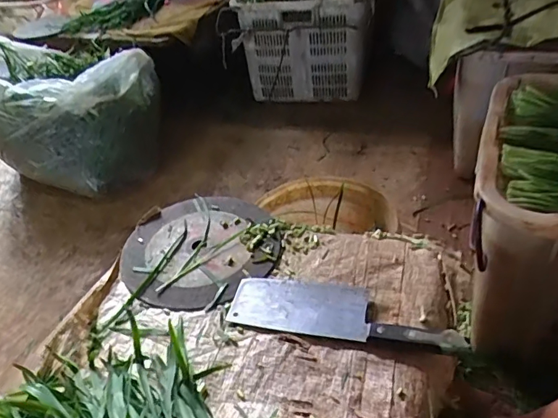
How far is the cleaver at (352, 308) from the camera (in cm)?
63.1
